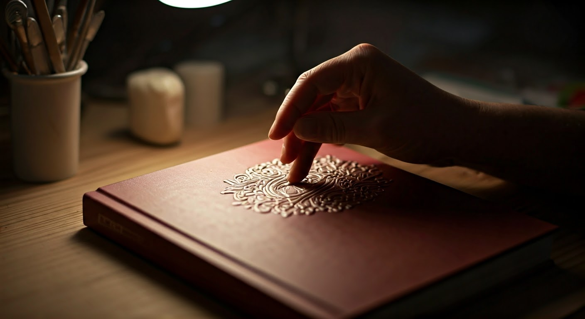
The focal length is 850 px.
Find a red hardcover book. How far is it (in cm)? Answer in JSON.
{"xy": [318, 249], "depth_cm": 52.5}
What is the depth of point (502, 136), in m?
0.64
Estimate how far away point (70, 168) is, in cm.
68.2
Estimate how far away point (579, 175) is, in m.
0.64
